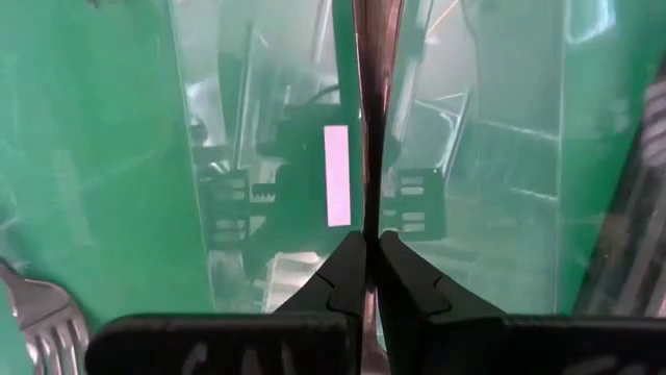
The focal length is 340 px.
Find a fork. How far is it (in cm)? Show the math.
Position in the image: (47, 313)
Edges: (17, 324), (75, 303)
Size in the image = √((75 − 17)² + (324 − 303)²) = 62 px
Real size ≈ 2.4 cm
Depth = focal length × real size / size in the image = 340 × 2.4 / 62 = 13.2 cm
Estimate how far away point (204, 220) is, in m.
0.14
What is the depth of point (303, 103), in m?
0.14
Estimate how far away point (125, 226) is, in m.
0.14
